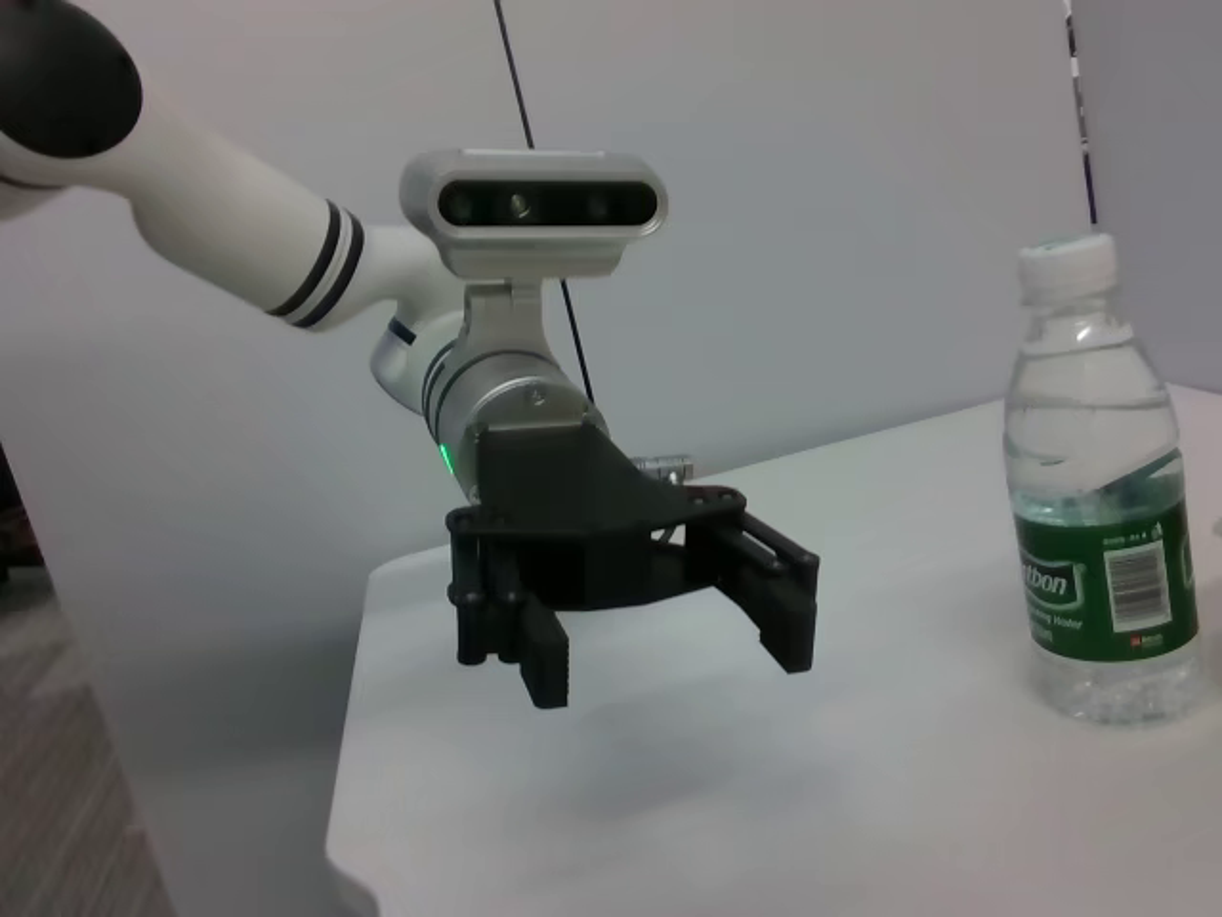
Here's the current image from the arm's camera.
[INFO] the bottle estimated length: 18cm
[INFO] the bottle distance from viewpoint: 40cm
